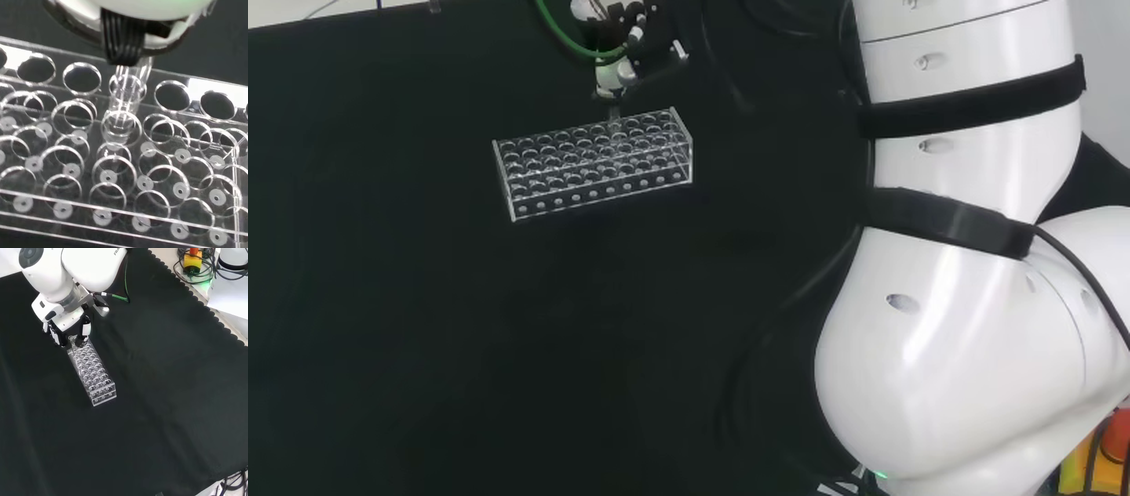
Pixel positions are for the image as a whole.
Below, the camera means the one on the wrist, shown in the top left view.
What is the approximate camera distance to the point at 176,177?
23.6 centimetres

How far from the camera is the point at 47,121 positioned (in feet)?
0.794

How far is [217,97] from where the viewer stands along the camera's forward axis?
10.90 inches

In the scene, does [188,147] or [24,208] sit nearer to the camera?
[24,208]

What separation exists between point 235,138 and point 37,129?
0.142 m

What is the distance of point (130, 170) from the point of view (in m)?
0.234

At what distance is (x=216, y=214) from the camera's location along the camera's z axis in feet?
0.745

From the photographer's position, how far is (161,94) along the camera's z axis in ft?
0.879

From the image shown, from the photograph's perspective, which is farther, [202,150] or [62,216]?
[202,150]

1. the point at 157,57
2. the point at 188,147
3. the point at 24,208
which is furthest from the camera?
the point at 157,57

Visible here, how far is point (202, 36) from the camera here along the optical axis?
1.020ft

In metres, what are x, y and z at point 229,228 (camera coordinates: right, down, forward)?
(0.067, 0.066, 0.224)

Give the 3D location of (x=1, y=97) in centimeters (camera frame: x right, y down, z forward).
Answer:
(-8.7, -1.9, 24.6)

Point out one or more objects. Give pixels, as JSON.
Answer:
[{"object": "clear test tube", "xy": [122, 103]}]

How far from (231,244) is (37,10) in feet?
0.775

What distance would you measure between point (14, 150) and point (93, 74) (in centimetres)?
8.1

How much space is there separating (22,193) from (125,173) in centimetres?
6.7

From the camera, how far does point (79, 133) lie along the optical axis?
24.1 centimetres
